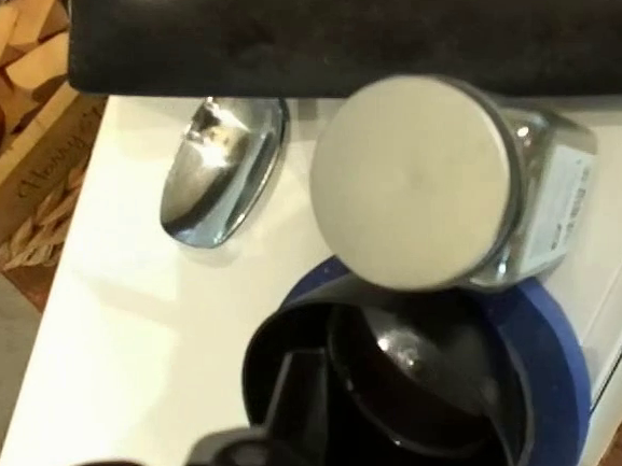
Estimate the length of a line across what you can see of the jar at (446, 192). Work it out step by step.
Physical size ≈ 3.9 cm
Edge pixels: (423, 289), (472, 87)
Size in the image = sqrt((472 - 423)^2 + (289 - 87)^2) = 208 px
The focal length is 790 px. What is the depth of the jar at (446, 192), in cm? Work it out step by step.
Distance = focal length * physical size / size in the image = 790 * 3.9 / 208 = 14.8 cm
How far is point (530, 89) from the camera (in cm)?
22.8
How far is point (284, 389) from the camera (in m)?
0.139
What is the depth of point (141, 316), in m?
0.315
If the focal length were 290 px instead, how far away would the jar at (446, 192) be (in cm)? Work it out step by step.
Distance = focal length * physical size / size in the image = 290 * 3.9 / 208 = 5.4 cm
